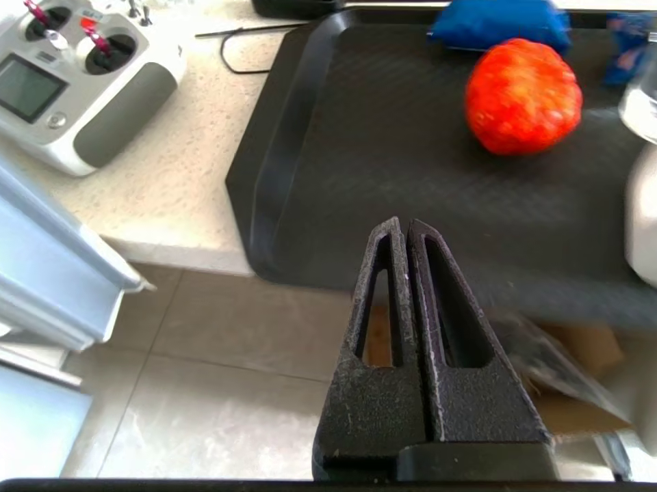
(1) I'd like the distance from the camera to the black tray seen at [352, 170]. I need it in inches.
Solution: 13.7
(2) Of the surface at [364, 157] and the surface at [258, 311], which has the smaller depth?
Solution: surface at [364, 157]
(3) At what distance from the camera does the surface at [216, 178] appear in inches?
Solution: 14.6
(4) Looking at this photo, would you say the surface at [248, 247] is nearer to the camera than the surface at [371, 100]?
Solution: Yes
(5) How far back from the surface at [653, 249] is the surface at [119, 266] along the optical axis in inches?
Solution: 4.7
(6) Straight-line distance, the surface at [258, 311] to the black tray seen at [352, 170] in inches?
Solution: 38.0
